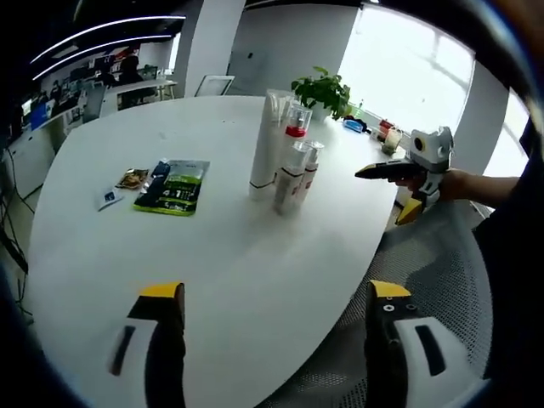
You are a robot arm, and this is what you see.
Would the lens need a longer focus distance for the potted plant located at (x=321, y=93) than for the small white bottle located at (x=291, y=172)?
yes

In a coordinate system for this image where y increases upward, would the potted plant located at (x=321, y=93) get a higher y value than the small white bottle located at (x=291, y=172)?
yes

